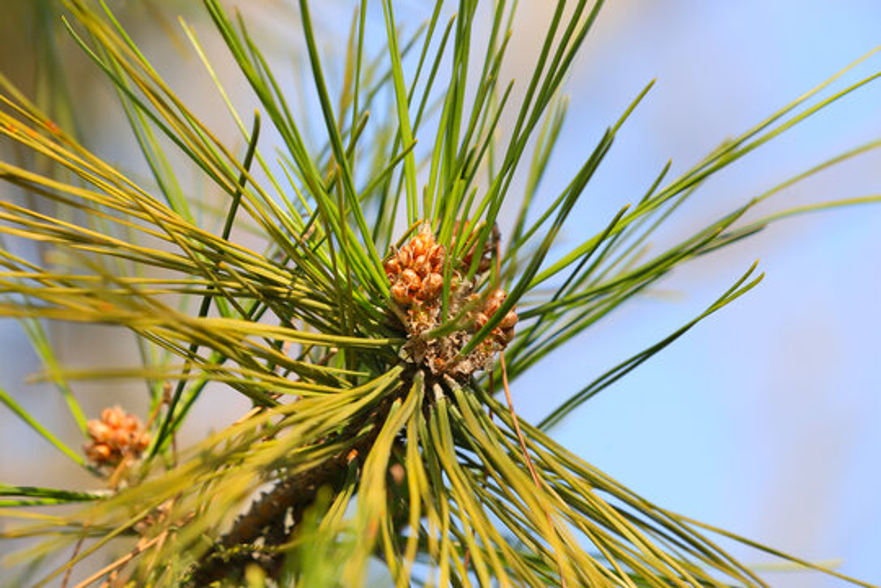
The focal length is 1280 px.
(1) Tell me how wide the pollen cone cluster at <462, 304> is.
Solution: 0.9 inches
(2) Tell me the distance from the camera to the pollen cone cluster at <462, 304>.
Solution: 11.4 inches
